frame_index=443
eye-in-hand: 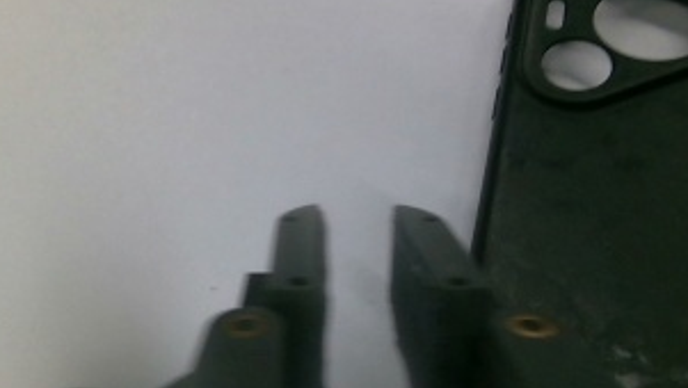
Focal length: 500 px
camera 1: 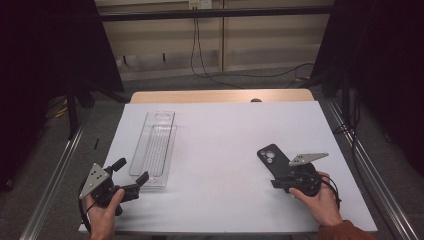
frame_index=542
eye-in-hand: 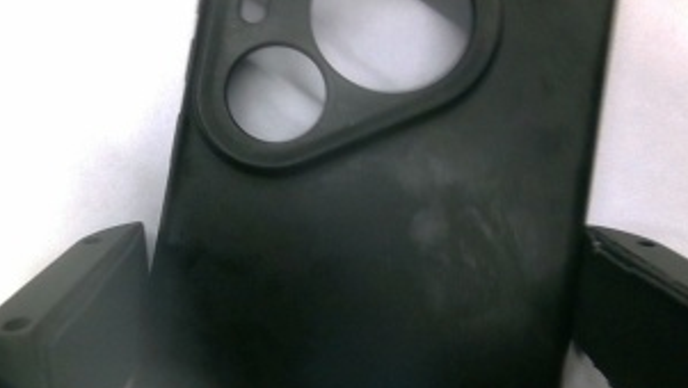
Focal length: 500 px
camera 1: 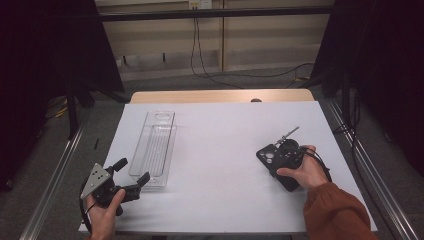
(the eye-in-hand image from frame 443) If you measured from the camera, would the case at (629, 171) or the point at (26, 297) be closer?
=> case at (629, 171)
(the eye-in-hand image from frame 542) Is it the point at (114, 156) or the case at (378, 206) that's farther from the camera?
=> point at (114, 156)
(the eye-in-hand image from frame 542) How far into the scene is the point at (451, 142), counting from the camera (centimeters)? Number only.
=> 8.1
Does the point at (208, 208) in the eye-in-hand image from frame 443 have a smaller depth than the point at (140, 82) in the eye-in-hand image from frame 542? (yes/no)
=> no
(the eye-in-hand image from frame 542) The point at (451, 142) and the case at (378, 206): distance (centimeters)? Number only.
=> 1.6
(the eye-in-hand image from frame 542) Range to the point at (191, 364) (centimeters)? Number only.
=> 7.8
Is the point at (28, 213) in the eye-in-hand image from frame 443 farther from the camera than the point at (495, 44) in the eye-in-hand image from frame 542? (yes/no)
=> yes
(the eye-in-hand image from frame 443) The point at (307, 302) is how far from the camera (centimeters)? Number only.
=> 7.7
